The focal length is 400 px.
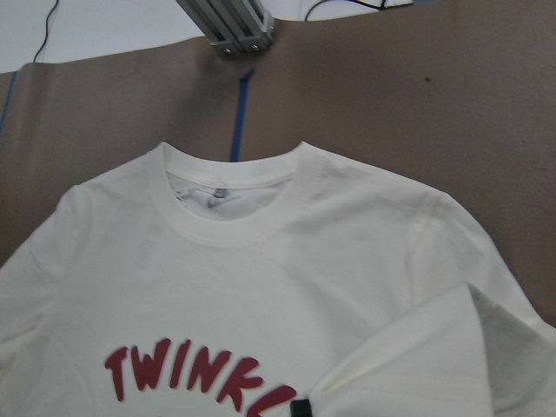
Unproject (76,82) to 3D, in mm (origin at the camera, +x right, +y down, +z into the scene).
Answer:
(-273, -168, 539)

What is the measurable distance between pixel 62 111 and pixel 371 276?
456mm

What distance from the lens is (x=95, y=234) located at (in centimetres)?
45.8

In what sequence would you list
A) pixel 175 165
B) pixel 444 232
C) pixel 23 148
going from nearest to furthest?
pixel 444 232
pixel 175 165
pixel 23 148

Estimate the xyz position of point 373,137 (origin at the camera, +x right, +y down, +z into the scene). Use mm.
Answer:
(85, -63, 362)

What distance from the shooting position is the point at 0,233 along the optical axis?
51.9 cm

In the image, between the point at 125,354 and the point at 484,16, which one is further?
the point at 125,354

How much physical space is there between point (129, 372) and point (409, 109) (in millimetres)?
363

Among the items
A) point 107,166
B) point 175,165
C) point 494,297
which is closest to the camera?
point 494,297

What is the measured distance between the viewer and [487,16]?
0.35 metres

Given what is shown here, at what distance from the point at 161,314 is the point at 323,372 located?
0.17m

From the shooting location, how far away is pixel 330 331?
0.33 m

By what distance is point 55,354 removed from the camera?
1.424ft

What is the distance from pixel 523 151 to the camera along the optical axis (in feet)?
1.02

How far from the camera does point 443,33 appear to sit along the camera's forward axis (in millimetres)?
361

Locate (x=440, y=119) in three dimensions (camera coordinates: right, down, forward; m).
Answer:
(0.137, -0.075, 0.343)

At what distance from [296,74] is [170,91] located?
0.16 meters

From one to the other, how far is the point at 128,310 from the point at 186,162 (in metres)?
0.17

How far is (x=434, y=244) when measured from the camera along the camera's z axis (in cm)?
32.0

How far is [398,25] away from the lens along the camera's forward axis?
0.38 m

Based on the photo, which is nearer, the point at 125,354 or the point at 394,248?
the point at 394,248

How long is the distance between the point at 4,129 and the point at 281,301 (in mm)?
491
